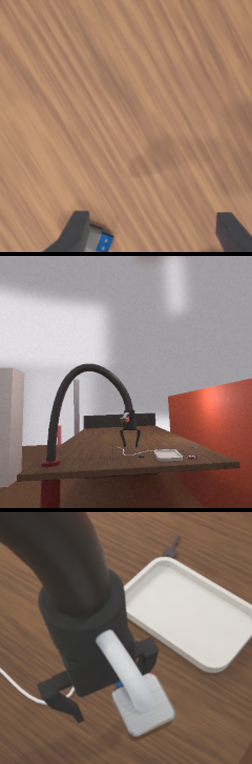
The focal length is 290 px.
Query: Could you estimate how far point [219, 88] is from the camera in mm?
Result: 190 millimeters
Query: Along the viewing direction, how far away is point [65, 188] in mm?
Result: 206 millimeters
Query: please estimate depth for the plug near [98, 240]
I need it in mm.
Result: 203 millimeters
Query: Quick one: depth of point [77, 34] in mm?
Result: 190 millimeters
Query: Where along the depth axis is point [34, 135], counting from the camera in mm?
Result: 202 millimeters
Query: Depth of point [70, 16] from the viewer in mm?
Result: 188 millimeters
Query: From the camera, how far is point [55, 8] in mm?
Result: 188 millimeters
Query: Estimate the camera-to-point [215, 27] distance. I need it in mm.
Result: 185 millimeters
